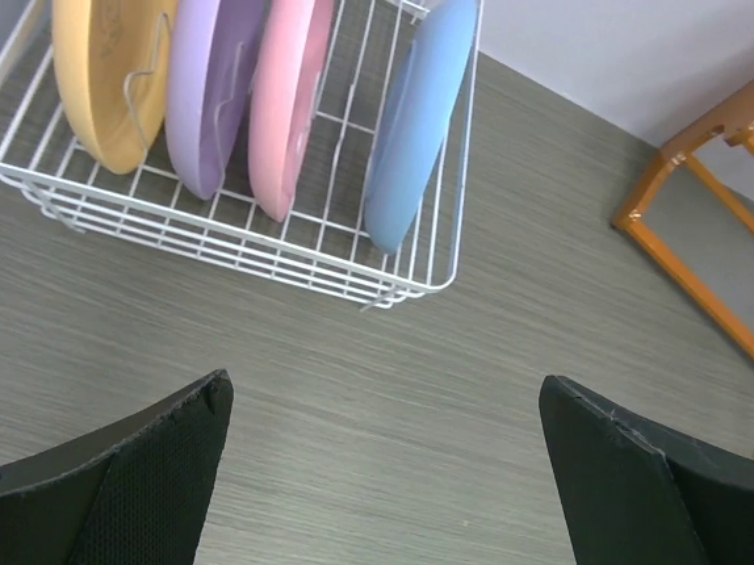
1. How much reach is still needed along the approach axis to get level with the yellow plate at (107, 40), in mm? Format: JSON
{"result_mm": 250}
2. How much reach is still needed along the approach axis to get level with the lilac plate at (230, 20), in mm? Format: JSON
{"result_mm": 282}
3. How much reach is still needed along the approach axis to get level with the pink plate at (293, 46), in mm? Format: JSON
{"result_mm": 220}
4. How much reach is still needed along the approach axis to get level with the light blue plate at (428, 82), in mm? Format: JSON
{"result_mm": 229}
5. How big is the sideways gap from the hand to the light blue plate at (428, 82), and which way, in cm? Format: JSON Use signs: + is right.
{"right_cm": 2.2}
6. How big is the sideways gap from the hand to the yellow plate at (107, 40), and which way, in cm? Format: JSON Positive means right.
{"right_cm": -17.5}
